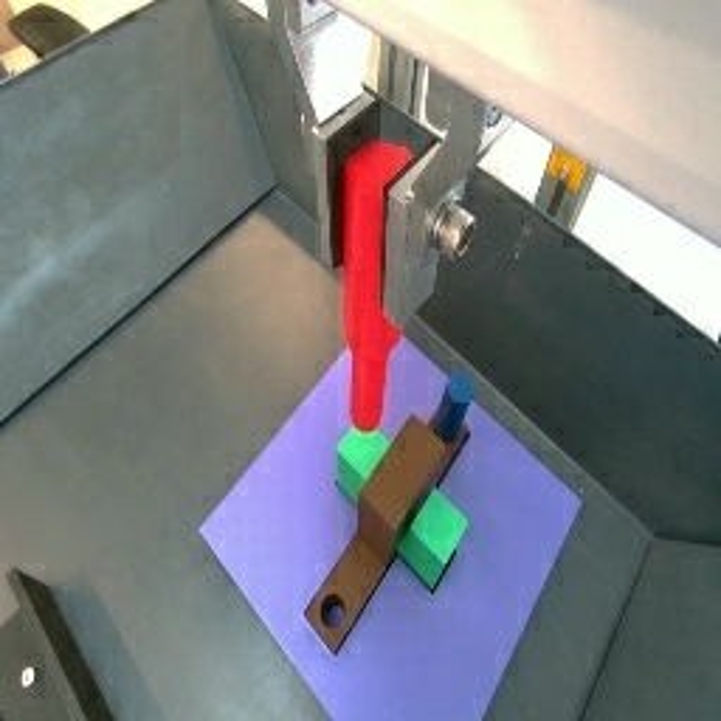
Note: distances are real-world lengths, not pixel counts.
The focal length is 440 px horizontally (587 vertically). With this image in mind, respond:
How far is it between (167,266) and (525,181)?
474 mm

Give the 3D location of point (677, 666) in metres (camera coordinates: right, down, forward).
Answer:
(0.242, 0.171, 0.325)

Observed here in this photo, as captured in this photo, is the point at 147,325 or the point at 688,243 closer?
the point at 147,325

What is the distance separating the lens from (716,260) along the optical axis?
20.92 inches

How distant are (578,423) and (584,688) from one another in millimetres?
173

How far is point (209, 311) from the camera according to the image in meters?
0.52

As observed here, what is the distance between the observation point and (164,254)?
1.735 ft

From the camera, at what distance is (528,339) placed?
16.65 inches

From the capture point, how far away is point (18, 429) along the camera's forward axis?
17.74 inches

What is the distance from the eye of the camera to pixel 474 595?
0.34 m

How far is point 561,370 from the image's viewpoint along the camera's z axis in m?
0.41

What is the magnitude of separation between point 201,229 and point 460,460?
37.9cm

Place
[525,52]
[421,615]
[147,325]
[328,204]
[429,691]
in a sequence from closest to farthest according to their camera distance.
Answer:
[525,52], [328,204], [429,691], [421,615], [147,325]

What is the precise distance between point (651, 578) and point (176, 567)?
0.43 m

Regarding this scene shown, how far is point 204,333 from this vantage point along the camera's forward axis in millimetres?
504

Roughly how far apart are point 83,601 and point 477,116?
440 mm

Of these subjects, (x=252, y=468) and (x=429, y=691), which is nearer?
(x=429, y=691)

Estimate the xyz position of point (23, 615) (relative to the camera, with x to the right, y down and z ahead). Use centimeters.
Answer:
(-25.3, 14.7, 33.5)

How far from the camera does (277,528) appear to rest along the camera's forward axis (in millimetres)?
361

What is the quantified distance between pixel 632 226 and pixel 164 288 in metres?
0.59

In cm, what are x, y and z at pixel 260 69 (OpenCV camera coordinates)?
(-11.0, -26.2, 52.4)

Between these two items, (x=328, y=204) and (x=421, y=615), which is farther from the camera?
(x=421, y=615)

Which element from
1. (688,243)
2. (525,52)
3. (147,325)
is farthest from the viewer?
(688,243)
